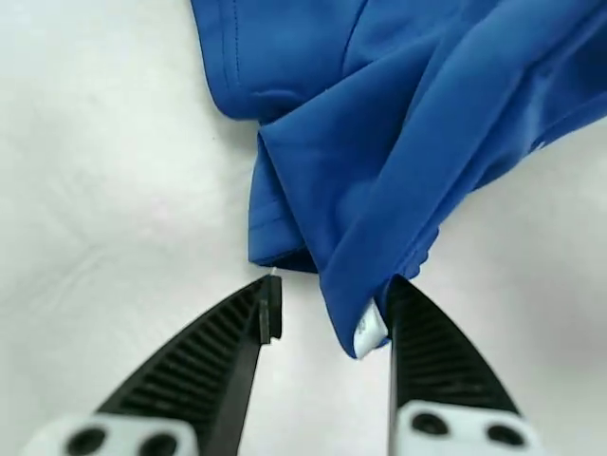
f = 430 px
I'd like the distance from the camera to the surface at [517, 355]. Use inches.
About 8.0 inches

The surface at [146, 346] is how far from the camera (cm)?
About 22.6 centimeters

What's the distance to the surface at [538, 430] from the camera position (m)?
About 0.208 meters

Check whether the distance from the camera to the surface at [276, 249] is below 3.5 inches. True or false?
False

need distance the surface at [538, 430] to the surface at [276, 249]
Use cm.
About 15.5 centimeters

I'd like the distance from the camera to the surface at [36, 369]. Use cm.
About 23.9 centimeters

